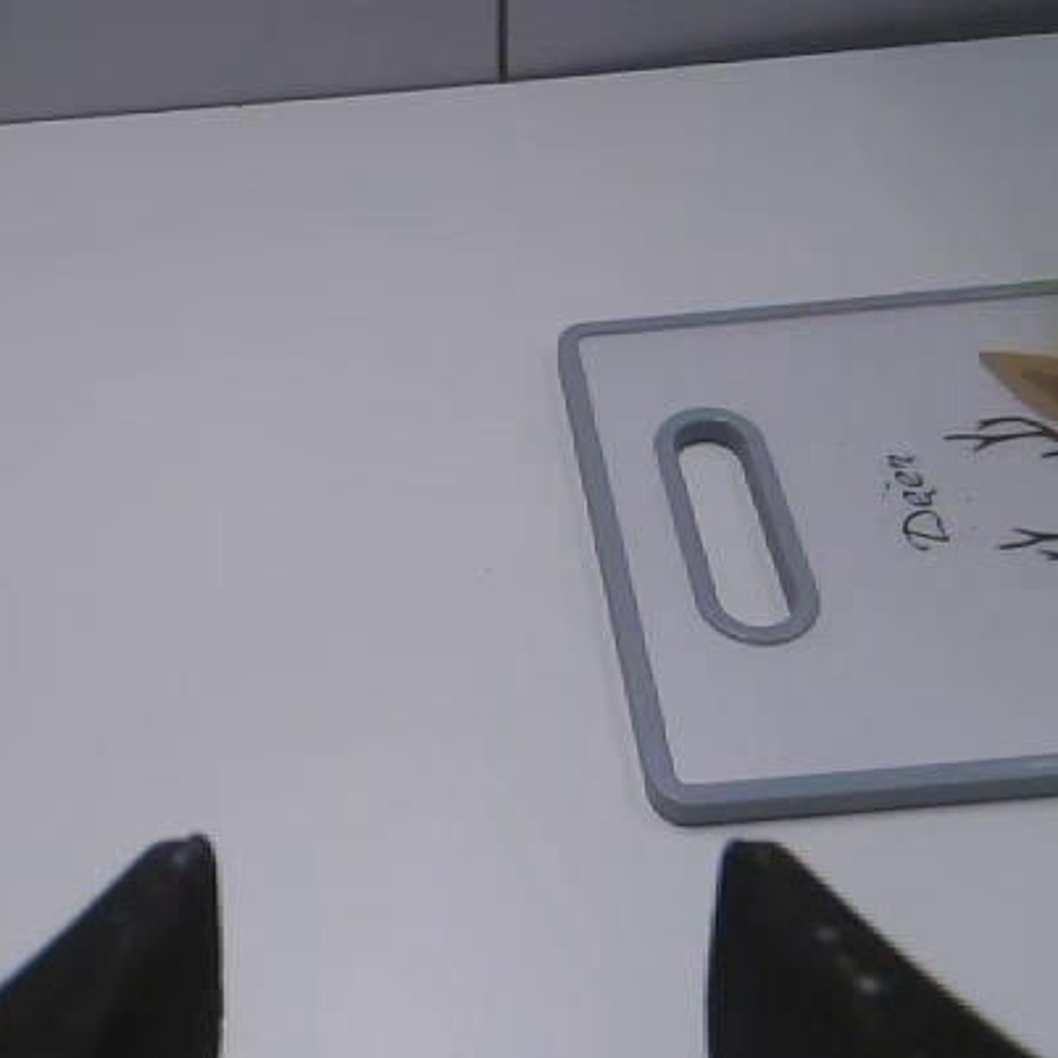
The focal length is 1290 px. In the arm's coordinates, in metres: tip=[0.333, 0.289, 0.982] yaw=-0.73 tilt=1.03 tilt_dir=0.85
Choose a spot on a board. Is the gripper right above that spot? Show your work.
Board: at (617, 554)
Spot straight below the gripper: below the image
Gap right in the image ≈ 0.054 m
Gap up in the image ≈ 0.236 m
Image right, in the arm's axes = (cos(yaw), sin(yaw)) = (cos(-0.73), sin(-0.73)) = (0.745, -0.667)
Image up, in the arm's axes = (-sin(yaw), cos(yaw)) = (0.667, 0.745)
Move = gap right × image right + gap up × image up = 0.054 × (0.745, -0.667) + 0.236 × (0.667, 0.745) = (0.198, 0.140) m
Target = tip + move = (0.333, 0.289) + (0.198, 0.140) = (0.531, 0.429) m
Distance to move = √(0.198² + 0.140²) = 0.242 m
Lined up (within 0.02 m)? 0.242 ≥ 0.02, so no
